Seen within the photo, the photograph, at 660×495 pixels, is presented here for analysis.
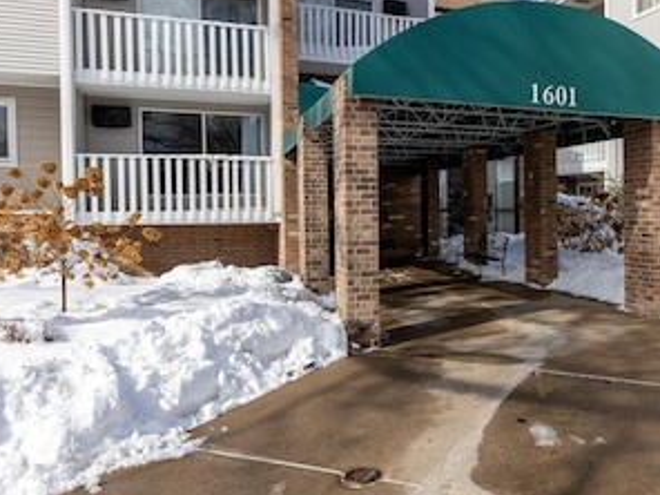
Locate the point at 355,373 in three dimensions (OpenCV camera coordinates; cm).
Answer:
(31, 128, 659)

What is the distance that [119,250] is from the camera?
27.5ft

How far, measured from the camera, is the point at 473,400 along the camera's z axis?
557cm

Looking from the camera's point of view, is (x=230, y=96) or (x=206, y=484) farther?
(x=230, y=96)

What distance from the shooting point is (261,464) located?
15.5 feet

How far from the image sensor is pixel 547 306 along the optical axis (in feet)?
31.1

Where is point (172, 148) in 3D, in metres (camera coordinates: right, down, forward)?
(-3.16, -2.12, 14.32)

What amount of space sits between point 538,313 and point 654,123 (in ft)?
10.4

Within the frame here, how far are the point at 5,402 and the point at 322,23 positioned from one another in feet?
43.1

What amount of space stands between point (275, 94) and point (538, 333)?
7807 mm

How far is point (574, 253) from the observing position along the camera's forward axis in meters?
12.8

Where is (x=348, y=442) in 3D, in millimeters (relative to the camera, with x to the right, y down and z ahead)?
(181, 1477, 4941)

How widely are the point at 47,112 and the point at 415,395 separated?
35.8ft

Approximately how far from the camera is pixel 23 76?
13.1 metres

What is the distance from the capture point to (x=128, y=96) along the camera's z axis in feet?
45.3

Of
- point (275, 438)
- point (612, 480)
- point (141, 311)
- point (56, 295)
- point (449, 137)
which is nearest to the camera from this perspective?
point (612, 480)

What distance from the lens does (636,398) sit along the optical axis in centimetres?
526

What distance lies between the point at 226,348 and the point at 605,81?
536cm

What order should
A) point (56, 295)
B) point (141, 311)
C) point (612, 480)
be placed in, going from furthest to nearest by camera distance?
point (56, 295)
point (141, 311)
point (612, 480)

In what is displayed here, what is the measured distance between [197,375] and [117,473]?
1.30 m

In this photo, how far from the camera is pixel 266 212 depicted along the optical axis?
43.3 ft

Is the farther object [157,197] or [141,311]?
[157,197]

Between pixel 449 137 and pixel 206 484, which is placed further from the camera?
pixel 449 137
